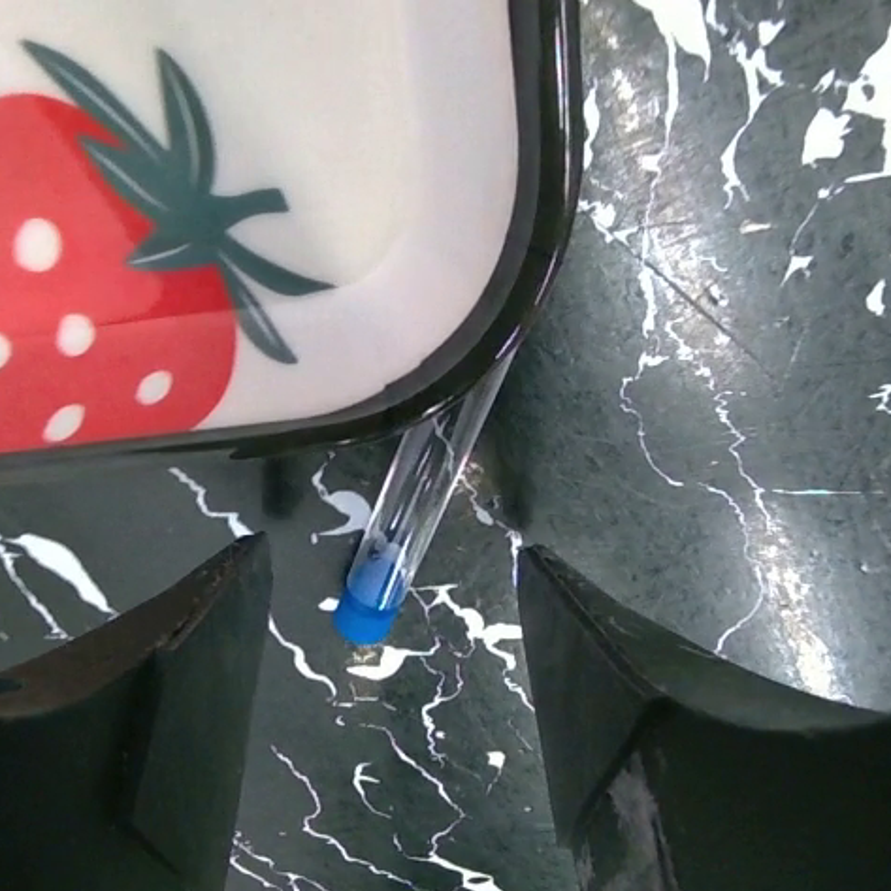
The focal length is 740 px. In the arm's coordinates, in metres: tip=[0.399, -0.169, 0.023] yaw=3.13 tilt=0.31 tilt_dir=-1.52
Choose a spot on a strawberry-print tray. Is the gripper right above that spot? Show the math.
Strawberry-print tray: at (100, 221)
Going straight down, the gripper lands at: (399, 528)
Offset right in the image ≈ -0.049 m
Offset up in the image ≈ 0.064 m
Image right, in the arm's axes = (cos(yaw), sin(yaw)) = (cos(3.13), sin(3.13)) = (-1.000, 0.012)
Image up, in the arm's axes = (-sin(yaw), cos(yaw)) = (-0.012, -1.000)
Move = offset right * image right + offset up * image up = -0.049 * (-1.000, 0.012) + 0.064 * (-0.012, -1.000) = (0.048, -0.065) m
Goal = tip + move = (0.399, -0.169) + (0.048, -0.065) = (0.447, -0.234) m
Distance to move = sqrt(0.048^2 + (-0.065)^2) = 0.081 m
Lined up (within 0.02 m)? 0.081 >= 0.02, so no
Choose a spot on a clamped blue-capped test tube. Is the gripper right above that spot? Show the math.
Clamped blue-capped test tube: at (436, 447)
Going straight down, the gripper lands at: (399, 528)
Offset right in the image ≈ 0.007 m
Offset up in the image ≈ 0.020 m
Image right, in the arm's axes = (cos(yaw), sin(yaw)) = (cos(3.13), sin(3.13)) = (-1.000, 0.012)
Image up, in the arm's axes = (-sin(yaw), cos(yaw)) = (-0.012, -1.000)
Move = offset right * image right + offset up * image up = 0.007 * (-1.000, 0.012) + 0.020 * (-0.012, -1.000) = (-0.007, -0.020) m
Goal = tip + move = (0.399, -0.169) + (-0.007, -0.020) = (0.392, -0.189) m
Distance to move = sqrt((-0.007)^2 + (-0.020)^2) = 0.021 m
Lined up (within 0.02 m)? 0.021 >= 0.02, so no
